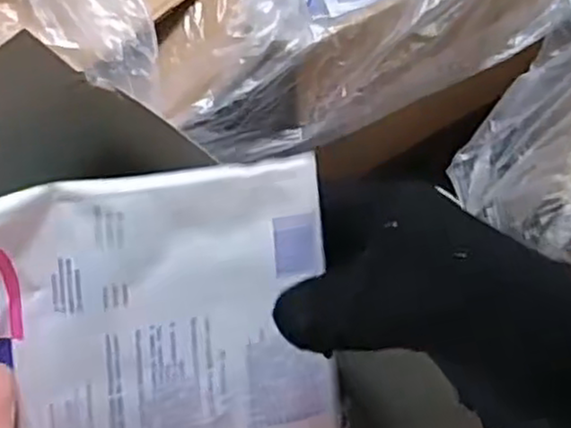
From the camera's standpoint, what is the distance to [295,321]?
9.97 inches

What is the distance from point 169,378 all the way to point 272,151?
0.29 metres

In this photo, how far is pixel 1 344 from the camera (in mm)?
265

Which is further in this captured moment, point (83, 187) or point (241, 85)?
point (241, 85)

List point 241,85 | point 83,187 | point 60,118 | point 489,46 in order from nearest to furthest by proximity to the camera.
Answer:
point 83,187, point 60,118, point 241,85, point 489,46

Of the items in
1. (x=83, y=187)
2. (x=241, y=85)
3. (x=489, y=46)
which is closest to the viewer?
(x=83, y=187)

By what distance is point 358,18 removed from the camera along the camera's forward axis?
0.53 metres

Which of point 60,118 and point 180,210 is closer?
point 180,210

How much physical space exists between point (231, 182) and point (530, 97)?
395 millimetres

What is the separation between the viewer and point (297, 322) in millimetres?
253

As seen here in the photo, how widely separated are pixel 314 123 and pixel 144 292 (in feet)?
0.98

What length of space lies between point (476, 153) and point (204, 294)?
1.283 feet

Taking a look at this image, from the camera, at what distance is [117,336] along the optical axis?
27.4 cm

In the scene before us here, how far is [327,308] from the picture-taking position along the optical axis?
0.26m

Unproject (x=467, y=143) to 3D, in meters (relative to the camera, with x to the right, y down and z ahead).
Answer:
(0.155, -0.062, 0.614)

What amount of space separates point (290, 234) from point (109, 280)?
72 mm

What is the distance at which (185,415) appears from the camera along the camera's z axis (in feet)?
0.95

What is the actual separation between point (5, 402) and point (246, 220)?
10.8 cm

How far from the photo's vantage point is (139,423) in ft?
0.94

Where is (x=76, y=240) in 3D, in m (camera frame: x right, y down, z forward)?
(-0.076, 0.009, 0.260)

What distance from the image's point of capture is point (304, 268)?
29.3 cm

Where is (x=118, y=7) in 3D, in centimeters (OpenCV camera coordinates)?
(-12.3, -15.1, 50.5)
